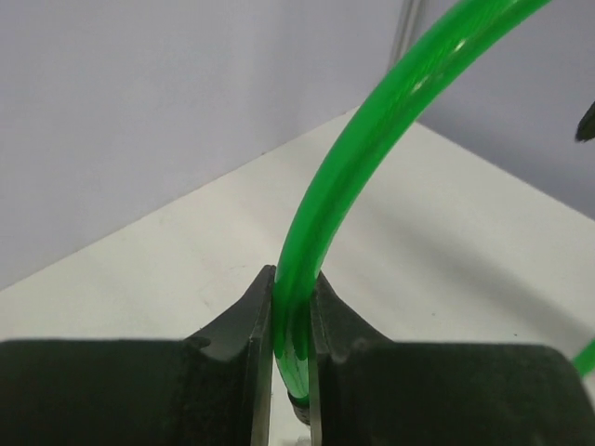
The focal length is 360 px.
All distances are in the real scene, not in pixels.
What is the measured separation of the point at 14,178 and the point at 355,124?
1.522 ft

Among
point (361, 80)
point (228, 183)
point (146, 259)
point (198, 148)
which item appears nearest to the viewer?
point (146, 259)

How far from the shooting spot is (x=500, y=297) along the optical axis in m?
0.509

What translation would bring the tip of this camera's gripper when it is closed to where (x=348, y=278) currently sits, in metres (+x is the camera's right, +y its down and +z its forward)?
(0.072, 0.052, 0.365)

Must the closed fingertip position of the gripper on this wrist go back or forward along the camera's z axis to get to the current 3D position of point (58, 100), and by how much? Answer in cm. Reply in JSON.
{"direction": "forward", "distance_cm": 23.5}

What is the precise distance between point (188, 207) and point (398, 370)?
0.582 metres

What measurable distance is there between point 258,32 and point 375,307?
41.7cm

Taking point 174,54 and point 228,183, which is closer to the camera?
point 174,54

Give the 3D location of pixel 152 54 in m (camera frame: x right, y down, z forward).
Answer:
(-0.175, -0.207, 0.425)

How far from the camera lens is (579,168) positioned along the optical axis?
0.646 metres

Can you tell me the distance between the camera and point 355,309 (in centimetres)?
48.3

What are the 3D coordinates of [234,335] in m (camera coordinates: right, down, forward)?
(-0.014, 0.023, 0.079)

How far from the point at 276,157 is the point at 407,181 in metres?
0.245

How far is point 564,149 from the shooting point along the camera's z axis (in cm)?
64.9

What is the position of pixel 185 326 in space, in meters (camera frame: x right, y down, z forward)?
(-0.144, 0.123, 0.452)

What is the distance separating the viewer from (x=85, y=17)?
1.173ft

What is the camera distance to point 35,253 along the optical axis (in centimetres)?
47.2

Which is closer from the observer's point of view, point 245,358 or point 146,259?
point 245,358

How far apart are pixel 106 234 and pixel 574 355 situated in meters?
0.664

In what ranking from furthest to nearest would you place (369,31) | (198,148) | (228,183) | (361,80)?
1. (361,80)
2. (369,31)
3. (228,183)
4. (198,148)

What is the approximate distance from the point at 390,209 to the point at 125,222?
16.63 inches

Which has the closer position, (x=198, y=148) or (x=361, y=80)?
(x=198, y=148)

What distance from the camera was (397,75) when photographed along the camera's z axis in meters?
0.075

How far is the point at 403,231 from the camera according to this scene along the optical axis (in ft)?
1.894

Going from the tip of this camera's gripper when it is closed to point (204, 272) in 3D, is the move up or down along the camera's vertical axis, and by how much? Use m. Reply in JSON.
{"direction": "down", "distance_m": 0.043}

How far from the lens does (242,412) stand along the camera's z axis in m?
0.060

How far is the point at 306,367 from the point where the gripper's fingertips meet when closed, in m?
0.041
